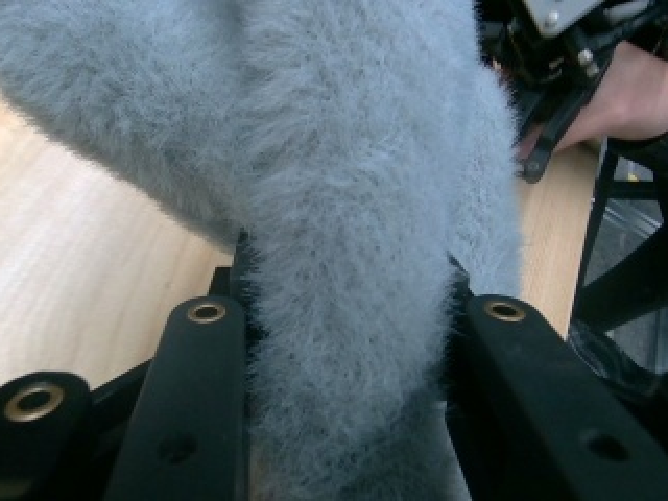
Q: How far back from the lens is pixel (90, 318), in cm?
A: About 21.2 centimeters
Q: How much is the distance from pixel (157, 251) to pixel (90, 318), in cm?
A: About 4.7 centimeters
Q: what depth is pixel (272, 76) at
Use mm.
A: About 82 millimeters
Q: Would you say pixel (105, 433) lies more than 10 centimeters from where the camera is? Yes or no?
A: No
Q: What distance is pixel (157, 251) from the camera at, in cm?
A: About 23.6 centimeters
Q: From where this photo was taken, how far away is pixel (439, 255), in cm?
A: About 8.3 centimeters
